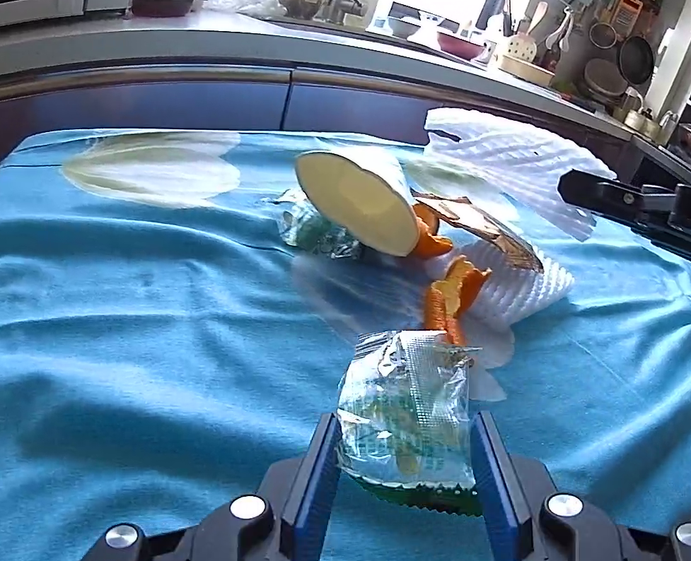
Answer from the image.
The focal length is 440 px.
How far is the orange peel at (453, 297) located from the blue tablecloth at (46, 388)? Around 21.5 cm
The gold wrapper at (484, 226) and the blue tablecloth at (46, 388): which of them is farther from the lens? The gold wrapper
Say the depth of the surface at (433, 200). Around 32.0 cm
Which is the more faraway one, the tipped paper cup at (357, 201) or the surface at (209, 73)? The surface at (209, 73)
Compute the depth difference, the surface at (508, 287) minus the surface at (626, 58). Around -128.7 cm
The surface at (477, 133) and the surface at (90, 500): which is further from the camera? The surface at (477, 133)
